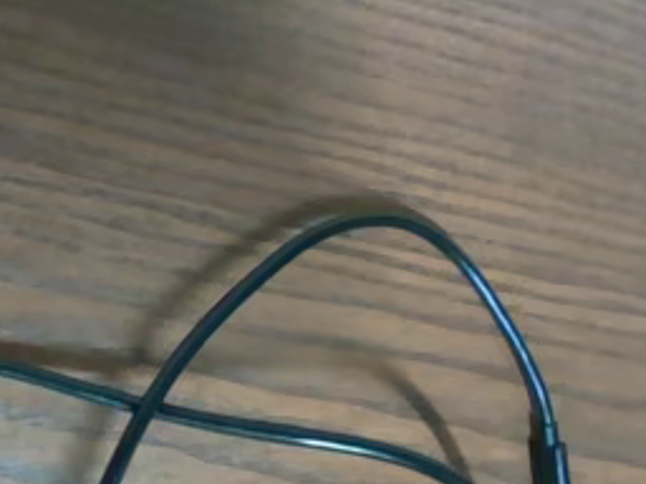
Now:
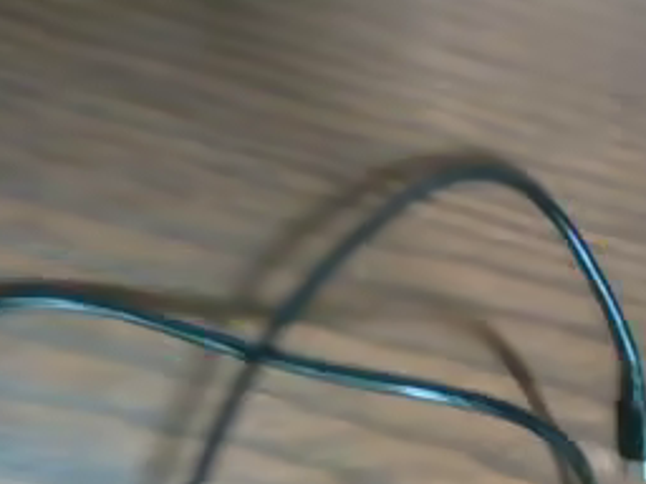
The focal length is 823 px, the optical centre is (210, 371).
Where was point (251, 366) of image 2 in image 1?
[143, 419]
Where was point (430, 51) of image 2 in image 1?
[321, 100]
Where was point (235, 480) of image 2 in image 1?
out of view
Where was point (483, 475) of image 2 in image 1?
out of view
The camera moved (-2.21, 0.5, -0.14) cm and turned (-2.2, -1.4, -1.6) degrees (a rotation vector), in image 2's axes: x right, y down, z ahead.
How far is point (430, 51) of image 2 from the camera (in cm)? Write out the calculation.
In image 1: (321, 100)
Lens distortion: small
Without the rotation = (321, 100) rotated by (2.2, 1.4, 1.6) degrees = (351, 67)
Parallax in x = 351 - 430 = -79 px
Pixels from centre = 351 - 210 = 141 px
Depth = (focal length * move right - pixels from centre * move ahead) / parallax = (823 * (-2.21) - 141 * (-0.14)) / (-79) = (-1818.83 - (-19.74)) / (-79) = -1799.09 / (-79) = 22.8 cm
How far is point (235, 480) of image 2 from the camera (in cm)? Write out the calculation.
In image 1: out of view, so can't triangulate
Depth ~ 22.0 cm
